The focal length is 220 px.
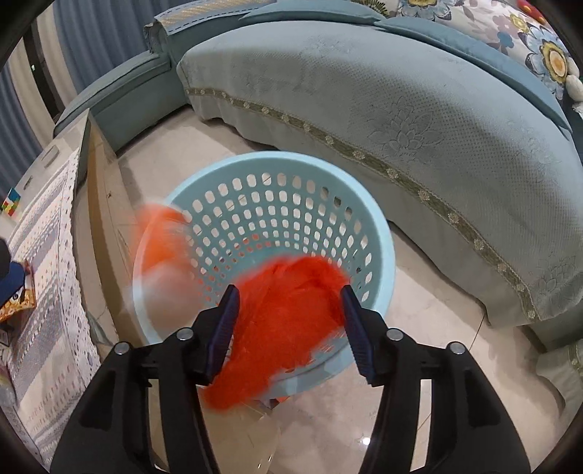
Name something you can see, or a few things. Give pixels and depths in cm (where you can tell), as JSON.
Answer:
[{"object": "red plastic bag", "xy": [284, 313]}, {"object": "light blue perforated basket", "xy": [379, 233], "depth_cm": 20.4}]

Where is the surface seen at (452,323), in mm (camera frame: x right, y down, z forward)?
(405, 219, 427)

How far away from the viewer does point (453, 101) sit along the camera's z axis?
0.779ft

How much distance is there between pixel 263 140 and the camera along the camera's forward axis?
2.339 feet

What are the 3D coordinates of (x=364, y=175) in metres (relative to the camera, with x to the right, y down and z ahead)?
(0.172, -0.145, 0.496)

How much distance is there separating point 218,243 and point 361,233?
20.7 cm

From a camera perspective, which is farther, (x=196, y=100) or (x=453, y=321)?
(x=196, y=100)

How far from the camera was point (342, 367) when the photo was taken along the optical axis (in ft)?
0.482

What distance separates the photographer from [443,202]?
1.229 ft

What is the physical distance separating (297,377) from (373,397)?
0.371 m

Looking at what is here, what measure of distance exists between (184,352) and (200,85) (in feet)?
3.303

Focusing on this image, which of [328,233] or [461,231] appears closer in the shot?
[328,233]

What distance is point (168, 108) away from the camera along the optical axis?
38.12 inches

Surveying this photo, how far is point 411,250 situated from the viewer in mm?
539

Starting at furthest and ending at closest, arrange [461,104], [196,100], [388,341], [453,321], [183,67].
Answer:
1. [196,100]
2. [183,67]
3. [453,321]
4. [461,104]
5. [388,341]

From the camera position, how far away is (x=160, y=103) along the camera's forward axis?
912 mm

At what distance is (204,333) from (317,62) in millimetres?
486

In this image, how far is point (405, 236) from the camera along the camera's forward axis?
22.04 inches
